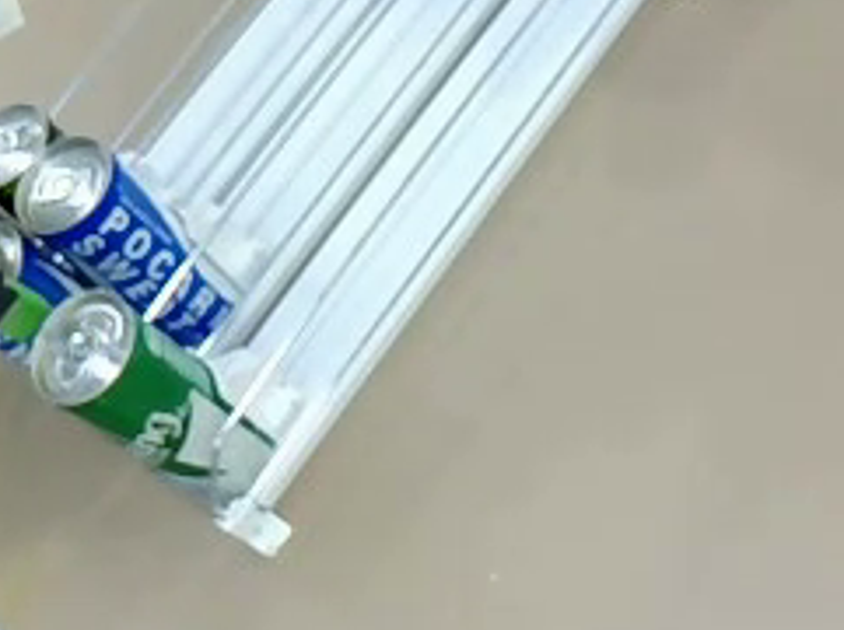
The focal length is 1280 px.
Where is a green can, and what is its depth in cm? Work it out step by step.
Position in the image: (106, 365)
Edge pixels: (122, 440), (184, 347)
Apparent size = √((184 − 122)² + (440 − 347)²) = 112 px
Real size ≈ 4.8 cm
Depth = focal length × real size / apparent size = 1280 × 4.8 / 112 = 54.9 cm
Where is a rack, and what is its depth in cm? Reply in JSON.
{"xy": [330, 127], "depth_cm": 69.4}
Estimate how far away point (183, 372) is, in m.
0.546
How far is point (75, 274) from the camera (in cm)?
58.0
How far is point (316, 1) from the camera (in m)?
0.739
